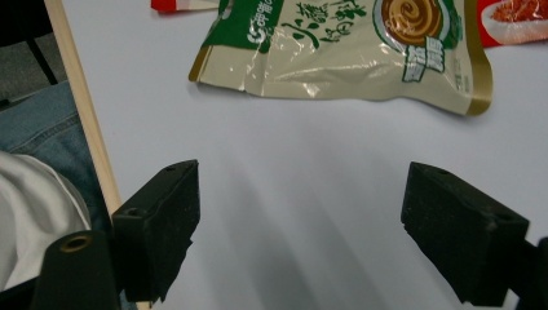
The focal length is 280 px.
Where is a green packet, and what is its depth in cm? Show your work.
Position in the image: (370, 49)
Opposite edges: (197, 57), (486, 57)
Span in pixels = 486 - 197 = 289 px
Real span ≈ 18.2 cm
Distance = focal length * real span / span in pixels = 280 * 18.2 / 289 = 17.6 cm
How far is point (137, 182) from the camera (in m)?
0.154
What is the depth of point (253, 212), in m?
0.143
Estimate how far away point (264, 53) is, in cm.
18.4
